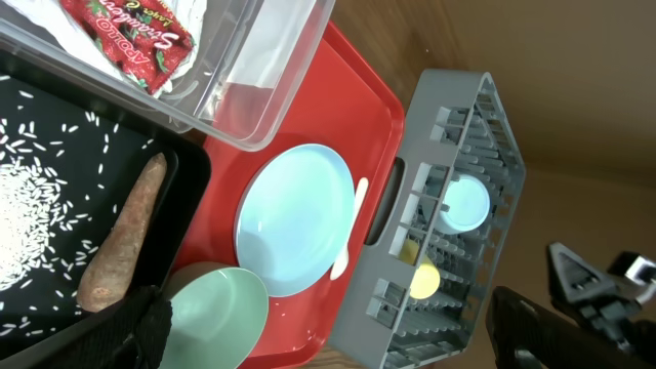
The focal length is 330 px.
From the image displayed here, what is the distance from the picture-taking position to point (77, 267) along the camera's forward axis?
0.247m

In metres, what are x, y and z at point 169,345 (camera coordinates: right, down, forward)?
(-0.153, 0.154, 0.317)

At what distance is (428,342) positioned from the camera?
2.279 ft

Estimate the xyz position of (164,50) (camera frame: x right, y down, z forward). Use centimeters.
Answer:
(-11.6, -9.5, 23.3)

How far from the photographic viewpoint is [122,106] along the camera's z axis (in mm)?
228

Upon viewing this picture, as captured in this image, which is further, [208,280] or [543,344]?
[208,280]

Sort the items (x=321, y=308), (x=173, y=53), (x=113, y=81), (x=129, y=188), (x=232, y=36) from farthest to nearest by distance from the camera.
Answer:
1. (x=321, y=308)
2. (x=232, y=36)
3. (x=129, y=188)
4. (x=173, y=53)
5. (x=113, y=81)

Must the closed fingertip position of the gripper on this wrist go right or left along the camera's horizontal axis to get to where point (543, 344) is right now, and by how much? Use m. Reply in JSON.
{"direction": "right", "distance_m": 0.047}

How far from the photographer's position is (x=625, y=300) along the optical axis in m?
0.425

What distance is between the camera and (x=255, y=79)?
0.250m

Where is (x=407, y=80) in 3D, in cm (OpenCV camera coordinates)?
(12.4, -16.6, 52.4)

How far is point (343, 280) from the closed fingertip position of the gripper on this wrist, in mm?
418

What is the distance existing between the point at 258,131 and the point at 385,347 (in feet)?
1.239

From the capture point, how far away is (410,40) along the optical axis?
507 millimetres

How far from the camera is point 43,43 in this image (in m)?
0.190

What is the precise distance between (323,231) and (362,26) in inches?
10.64

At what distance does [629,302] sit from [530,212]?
0.566 metres

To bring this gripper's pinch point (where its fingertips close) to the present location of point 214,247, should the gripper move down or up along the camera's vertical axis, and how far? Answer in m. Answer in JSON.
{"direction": "down", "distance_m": 0.028}

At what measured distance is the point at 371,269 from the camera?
506 mm

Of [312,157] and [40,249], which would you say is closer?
[40,249]

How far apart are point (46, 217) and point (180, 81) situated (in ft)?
0.447

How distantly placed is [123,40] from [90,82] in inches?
1.38

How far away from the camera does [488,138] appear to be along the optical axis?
0.687 m

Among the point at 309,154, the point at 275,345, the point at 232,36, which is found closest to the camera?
the point at 232,36

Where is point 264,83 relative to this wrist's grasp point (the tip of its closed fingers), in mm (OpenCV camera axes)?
(-46, -108, 147)

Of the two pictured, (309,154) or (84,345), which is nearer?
(84,345)
